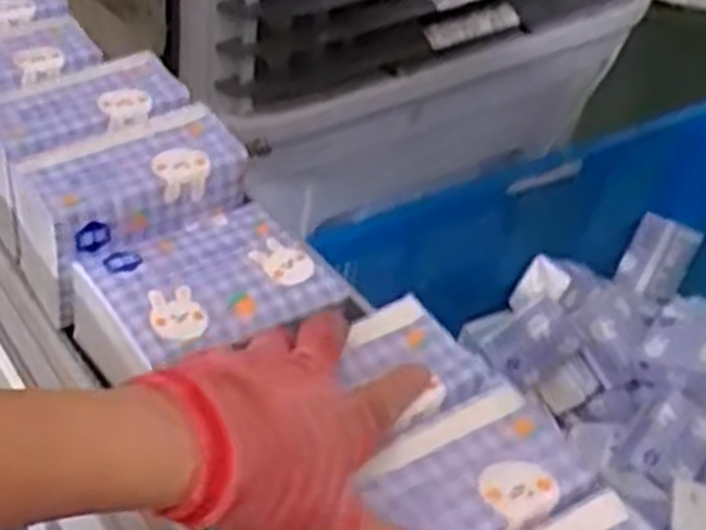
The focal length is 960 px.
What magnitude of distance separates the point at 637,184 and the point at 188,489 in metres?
1.272

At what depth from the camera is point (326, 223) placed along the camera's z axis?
4.081ft

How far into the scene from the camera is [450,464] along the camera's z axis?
397 millimetres

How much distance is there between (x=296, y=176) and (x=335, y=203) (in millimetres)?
90

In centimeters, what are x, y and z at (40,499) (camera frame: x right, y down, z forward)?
(-10.0, 7.6, 29.6)

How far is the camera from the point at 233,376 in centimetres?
34.0

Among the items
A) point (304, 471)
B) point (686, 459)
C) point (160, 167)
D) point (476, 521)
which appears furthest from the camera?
point (686, 459)

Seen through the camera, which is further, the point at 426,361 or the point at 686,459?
the point at 686,459

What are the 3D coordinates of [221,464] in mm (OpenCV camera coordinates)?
(-42, 64, 306)

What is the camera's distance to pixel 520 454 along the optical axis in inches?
16.13

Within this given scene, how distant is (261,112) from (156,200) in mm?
559

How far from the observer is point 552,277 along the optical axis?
146.7 centimetres

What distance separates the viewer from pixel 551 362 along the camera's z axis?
1430mm

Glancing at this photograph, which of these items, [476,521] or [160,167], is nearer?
[476,521]

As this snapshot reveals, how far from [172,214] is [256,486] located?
0.238m

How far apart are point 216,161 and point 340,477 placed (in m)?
0.246

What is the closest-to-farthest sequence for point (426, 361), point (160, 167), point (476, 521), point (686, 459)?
point (476, 521), point (426, 361), point (160, 167), point (686, 459)

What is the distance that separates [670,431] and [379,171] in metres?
0.529

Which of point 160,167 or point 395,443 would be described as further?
point 160,167

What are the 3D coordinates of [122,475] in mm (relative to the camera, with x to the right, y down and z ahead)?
(-73, 67, 297)

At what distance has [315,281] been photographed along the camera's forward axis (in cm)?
50.4

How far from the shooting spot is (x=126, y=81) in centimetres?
56.8

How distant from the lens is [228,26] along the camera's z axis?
0.978 metres
